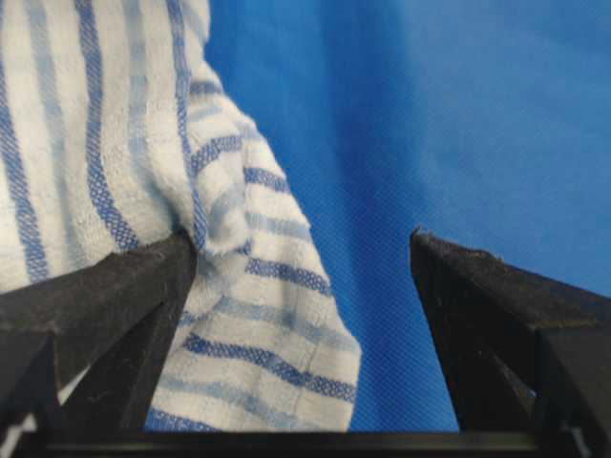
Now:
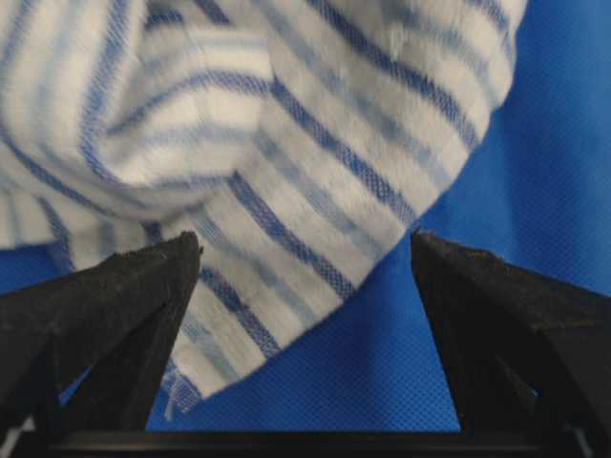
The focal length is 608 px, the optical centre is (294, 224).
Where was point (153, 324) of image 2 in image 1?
on the gripper
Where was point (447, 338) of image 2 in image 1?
on the gripper
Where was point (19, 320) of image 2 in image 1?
on the gripper
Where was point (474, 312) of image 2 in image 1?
on the gripper
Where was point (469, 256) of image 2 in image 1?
on the gripper
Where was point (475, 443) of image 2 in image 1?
on the gripper
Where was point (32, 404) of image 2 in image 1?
on the gripper
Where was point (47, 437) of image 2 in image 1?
on the gripper
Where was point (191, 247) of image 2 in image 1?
on the gripper
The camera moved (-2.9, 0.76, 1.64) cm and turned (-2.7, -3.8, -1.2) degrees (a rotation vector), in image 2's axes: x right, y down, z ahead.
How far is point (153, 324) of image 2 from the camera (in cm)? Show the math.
Same point in image 1: it moves with the camera, so can't triangulate
Depth ≈ 14.1 cm
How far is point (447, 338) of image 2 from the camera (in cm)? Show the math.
Same point in image 1: it moves with the camera, so can't triangulate
Depth ≈ 13.8 cm
